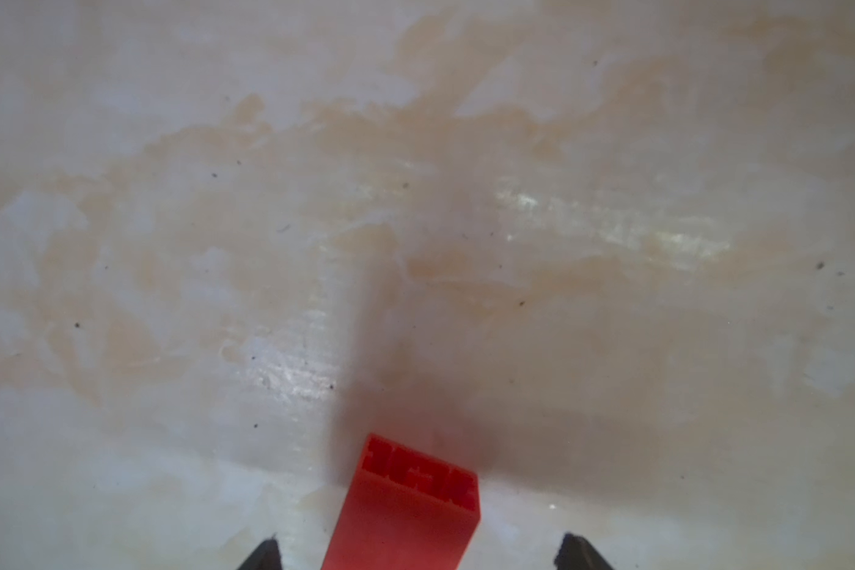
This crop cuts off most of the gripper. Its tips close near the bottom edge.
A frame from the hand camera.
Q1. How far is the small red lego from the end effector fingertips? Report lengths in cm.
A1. 0.9 cm.

